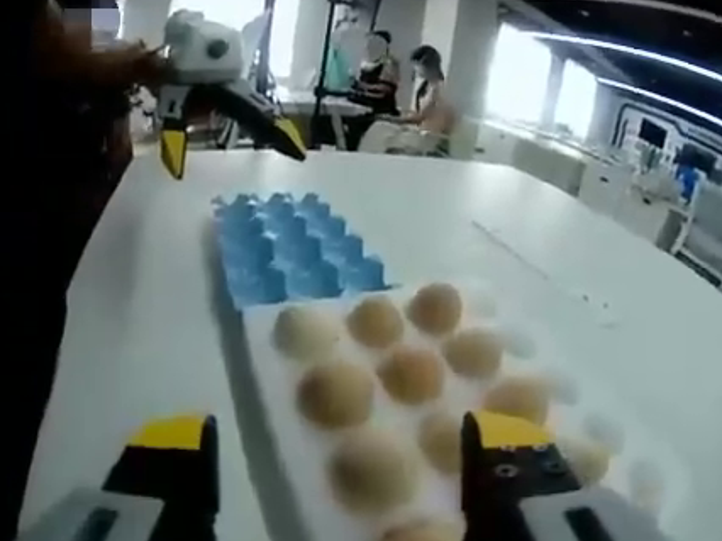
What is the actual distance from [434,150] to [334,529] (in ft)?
8.318

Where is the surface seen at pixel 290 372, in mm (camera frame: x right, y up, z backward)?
(-42, -62, -206)

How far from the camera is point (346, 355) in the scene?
0.226m

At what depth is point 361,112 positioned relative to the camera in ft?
7.407

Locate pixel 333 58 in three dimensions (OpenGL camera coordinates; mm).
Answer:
(-146, 1209, -1778)

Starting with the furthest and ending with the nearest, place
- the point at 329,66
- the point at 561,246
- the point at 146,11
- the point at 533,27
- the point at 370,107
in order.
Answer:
the point at 533,27 > the point at 146,11 > the point at 370,107 > the point at 329,66 > the point at 561,246

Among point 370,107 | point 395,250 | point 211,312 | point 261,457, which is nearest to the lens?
point 261,457

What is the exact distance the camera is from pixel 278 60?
11.661ft

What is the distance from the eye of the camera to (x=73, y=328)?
0.215 m

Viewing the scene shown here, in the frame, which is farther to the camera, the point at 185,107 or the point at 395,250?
the point at 395,250

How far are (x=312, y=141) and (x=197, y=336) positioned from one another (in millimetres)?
2056

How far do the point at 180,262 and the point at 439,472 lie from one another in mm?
301

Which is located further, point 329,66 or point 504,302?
point 329,66

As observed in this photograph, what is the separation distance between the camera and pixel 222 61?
0.290 metres

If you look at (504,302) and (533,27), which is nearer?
(504,302)

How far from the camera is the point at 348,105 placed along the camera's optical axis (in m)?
2.112

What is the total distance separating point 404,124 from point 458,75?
2130mm

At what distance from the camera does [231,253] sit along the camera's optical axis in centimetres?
30.5

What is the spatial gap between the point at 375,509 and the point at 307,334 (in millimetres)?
123

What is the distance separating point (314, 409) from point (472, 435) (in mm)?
107

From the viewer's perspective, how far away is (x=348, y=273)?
1.046 feet

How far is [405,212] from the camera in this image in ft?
1.815

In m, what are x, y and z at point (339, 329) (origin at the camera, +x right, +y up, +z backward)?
(-0.014, -0.041, -0.245)
